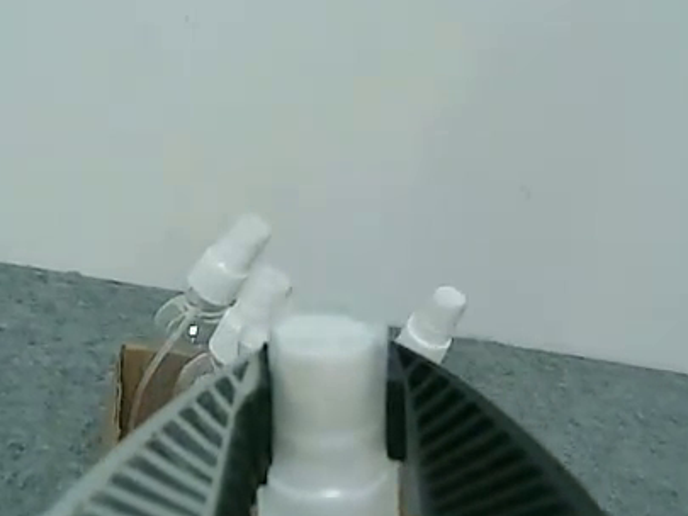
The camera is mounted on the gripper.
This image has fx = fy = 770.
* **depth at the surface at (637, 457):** 55 centimetres
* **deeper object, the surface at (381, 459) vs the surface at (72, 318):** the surface at (72, 318)
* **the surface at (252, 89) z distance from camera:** 50 centimetres
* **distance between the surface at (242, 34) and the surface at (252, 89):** 4 centimetres
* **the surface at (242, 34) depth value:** 48 centimetres
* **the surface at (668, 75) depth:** 54 centimetres
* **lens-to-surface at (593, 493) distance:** 50 centimetres
